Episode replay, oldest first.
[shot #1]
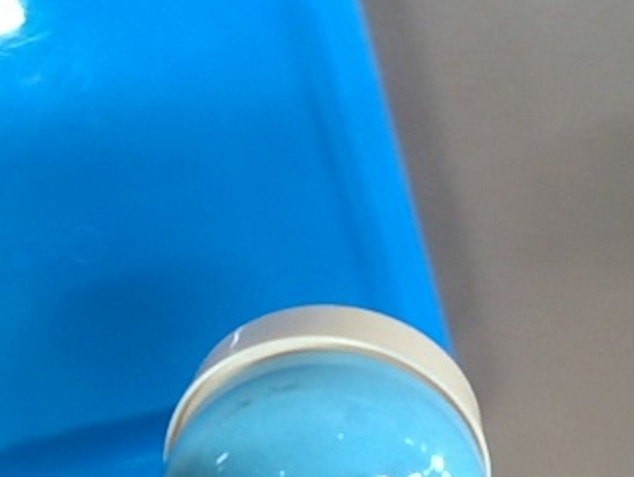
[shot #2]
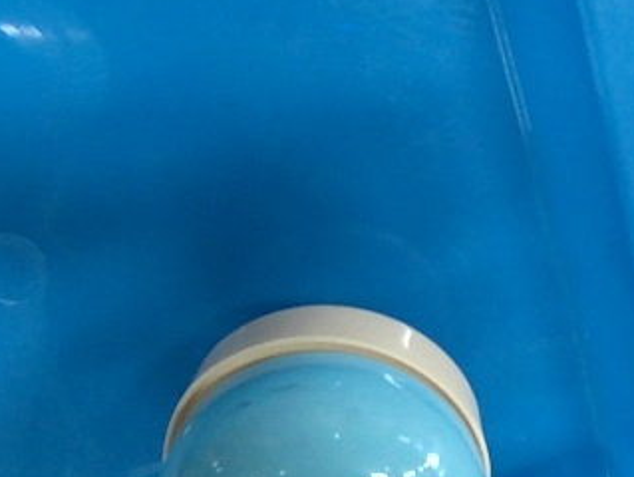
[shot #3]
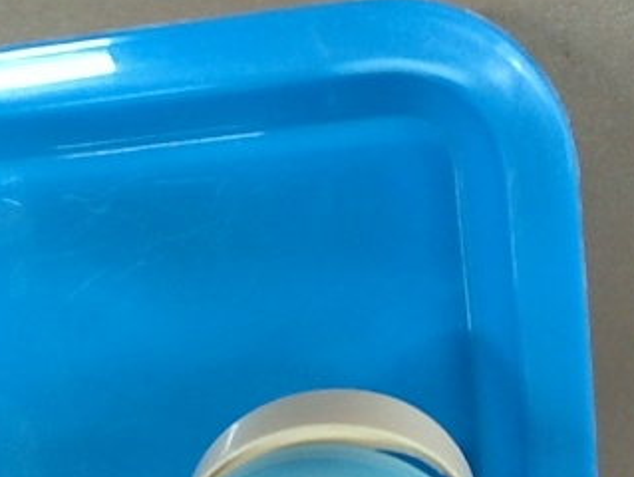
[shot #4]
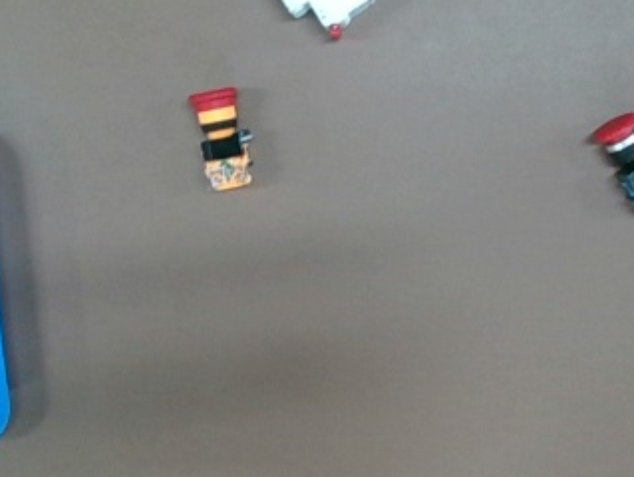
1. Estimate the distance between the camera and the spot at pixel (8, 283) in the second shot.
From the lens, the spot at pixel (8, 283) in the second shot is about 17.4 centimeters away.
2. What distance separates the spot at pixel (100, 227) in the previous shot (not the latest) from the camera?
Along the camera's viewing axis, the spot at pixel (100, 227) in the previous shot (not the latest) is 19.8 centimeters out.
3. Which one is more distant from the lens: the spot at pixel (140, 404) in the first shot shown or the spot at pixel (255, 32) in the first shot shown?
Of the two, the spot at pixel (140, 404) in the first shot shown and the spot at pixel (255, 32) in the first shot shown, the farther is the spot at pixel (140, 404) in the first shot shown.
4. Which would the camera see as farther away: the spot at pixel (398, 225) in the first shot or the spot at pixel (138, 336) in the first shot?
Between the spot at pixel (398, 225) in the first shot and the spot at pixel (138, 336) in the first shot, the one lying at greater depth is the spot at pixel (138, 336) in the first shot.
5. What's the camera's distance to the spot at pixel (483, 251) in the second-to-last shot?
The spot at pixel (483, 251) in the second-to-last shot sits 17.5 centimeters from the camera.
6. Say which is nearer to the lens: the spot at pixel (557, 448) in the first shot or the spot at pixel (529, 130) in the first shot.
Looking at the spot at pixel (557, 448) in the first shot and the spot at pixel (529, 130) in the first shot, what sits nearer the lens is the spot at pixel (529, 130) in the first shot.
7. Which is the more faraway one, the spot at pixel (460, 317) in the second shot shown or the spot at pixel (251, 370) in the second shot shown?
Given the spot at pixel (460, 317) in the second shot shown and the spot at pixel (251, 370) in the second shot shown, the farther one from the lens is the spot at pixel (460, 317) in the second shot shown.
